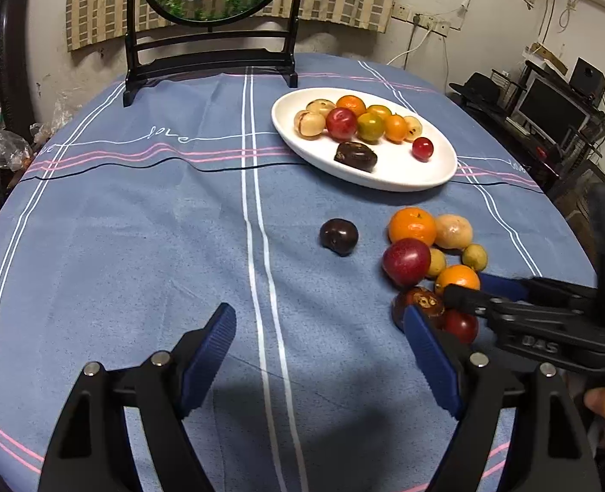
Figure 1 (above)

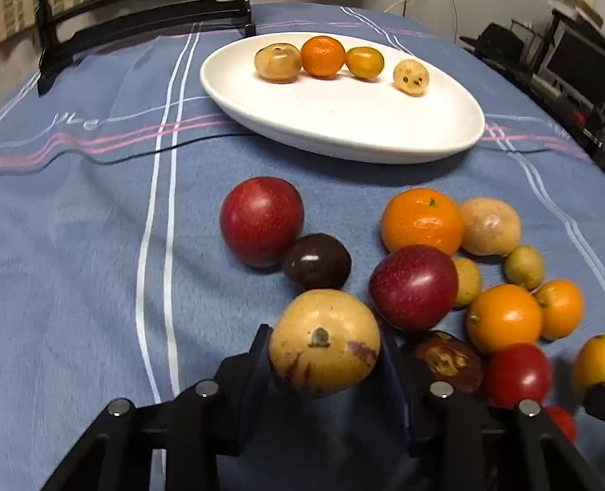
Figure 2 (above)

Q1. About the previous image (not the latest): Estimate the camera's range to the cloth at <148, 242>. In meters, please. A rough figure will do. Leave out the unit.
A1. 0.20

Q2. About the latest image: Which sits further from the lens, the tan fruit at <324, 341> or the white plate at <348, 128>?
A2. white plate

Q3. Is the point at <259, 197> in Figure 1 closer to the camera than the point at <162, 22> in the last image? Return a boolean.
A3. True

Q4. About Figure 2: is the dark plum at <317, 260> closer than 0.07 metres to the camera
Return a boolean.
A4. False

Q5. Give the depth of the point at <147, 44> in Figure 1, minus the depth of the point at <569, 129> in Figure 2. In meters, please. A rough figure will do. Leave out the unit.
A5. -0.31

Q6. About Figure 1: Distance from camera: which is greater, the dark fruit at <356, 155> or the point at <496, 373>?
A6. dark fruit at <356, 155>

